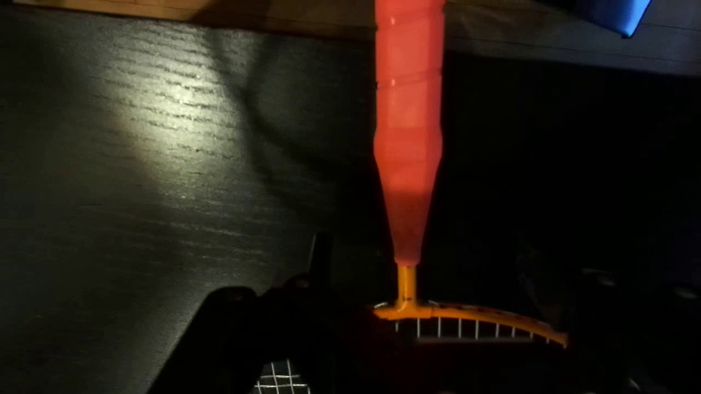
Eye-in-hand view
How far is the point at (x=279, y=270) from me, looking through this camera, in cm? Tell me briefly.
20.0 cm, roughly.

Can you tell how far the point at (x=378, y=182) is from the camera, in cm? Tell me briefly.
Depth: 18.4 cm.

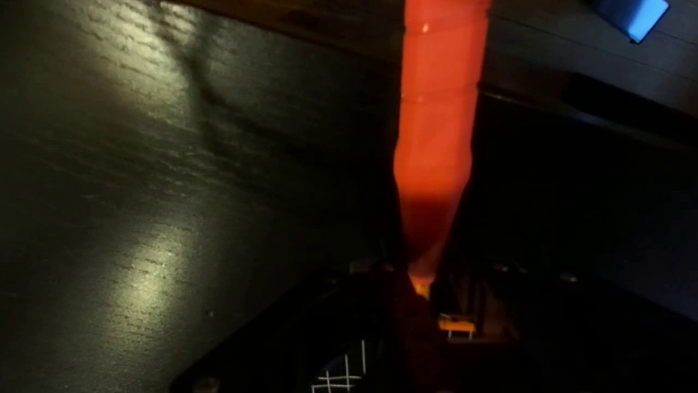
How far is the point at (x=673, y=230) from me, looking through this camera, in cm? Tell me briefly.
17.5 cm, roughly.

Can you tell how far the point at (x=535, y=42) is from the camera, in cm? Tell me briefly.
Depth: 81.7 cm.

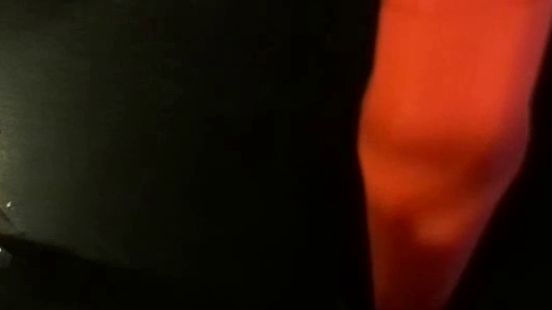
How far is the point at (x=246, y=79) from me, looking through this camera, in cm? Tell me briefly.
51.2 cm, roughly.

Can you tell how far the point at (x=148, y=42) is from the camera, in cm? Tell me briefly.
Depth: 49.8 cm.

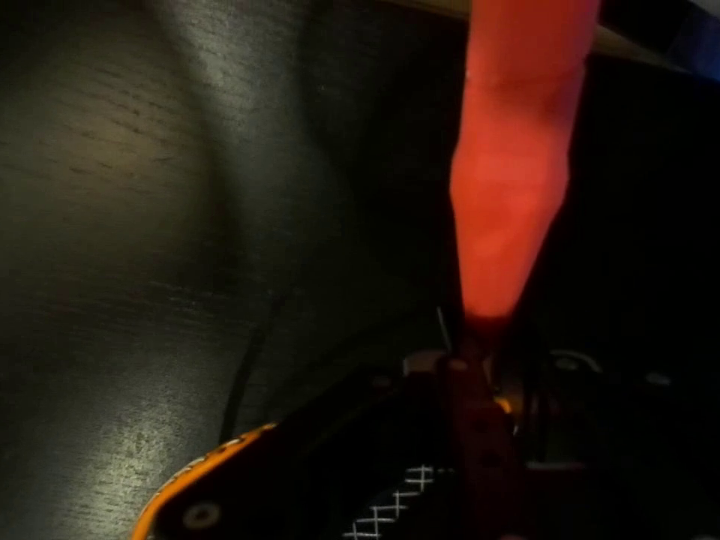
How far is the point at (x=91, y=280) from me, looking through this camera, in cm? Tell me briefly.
27.4 cm, roughly.

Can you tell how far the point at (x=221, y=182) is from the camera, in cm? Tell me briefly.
Depth: 25.6 cm.

